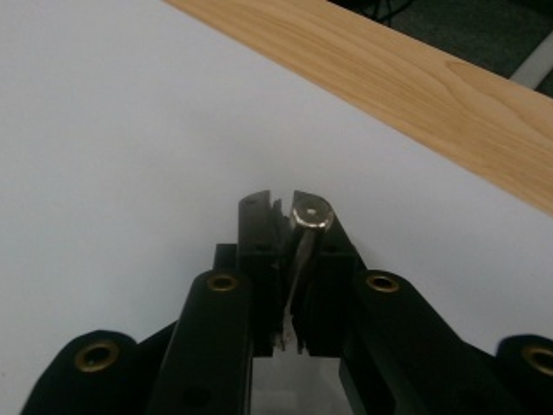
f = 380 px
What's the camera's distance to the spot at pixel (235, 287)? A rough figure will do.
0.07 meters
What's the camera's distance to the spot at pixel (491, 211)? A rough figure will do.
0.14 meters
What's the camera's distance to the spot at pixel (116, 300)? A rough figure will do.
0.11 meters
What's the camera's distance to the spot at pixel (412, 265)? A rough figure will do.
0.13 meters
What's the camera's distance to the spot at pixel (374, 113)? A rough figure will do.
0.19 meters
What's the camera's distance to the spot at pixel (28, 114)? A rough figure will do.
0.15 meters
